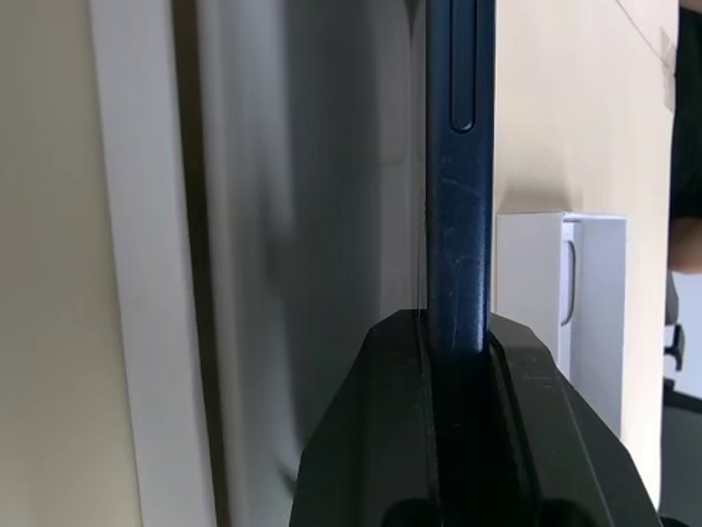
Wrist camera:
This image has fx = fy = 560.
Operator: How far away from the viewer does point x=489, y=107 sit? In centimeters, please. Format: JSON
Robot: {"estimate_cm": 7.4}
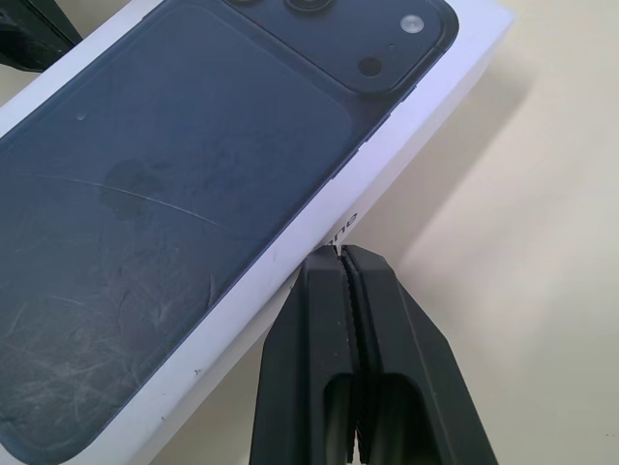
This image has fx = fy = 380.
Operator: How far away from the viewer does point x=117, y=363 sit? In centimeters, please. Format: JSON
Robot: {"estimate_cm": 8.0}
